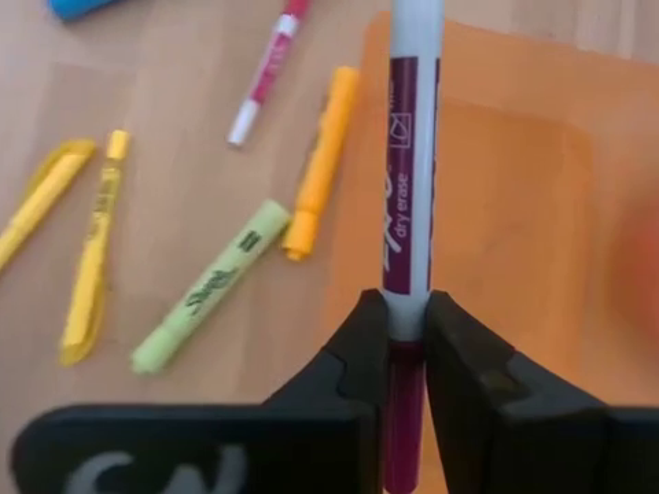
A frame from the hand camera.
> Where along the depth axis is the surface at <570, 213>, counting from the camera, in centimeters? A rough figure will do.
29 centimeters from the camera.
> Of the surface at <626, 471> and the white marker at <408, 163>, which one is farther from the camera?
I think the white marker at <408, 163>.
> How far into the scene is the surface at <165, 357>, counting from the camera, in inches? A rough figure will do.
Around 10 inches.
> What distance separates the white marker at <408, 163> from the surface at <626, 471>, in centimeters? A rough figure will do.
Roughly 7 centimeters in a straight line.
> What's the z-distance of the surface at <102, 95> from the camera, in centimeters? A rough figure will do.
28 centimeters from the camera.
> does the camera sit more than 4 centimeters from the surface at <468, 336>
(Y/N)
Y.
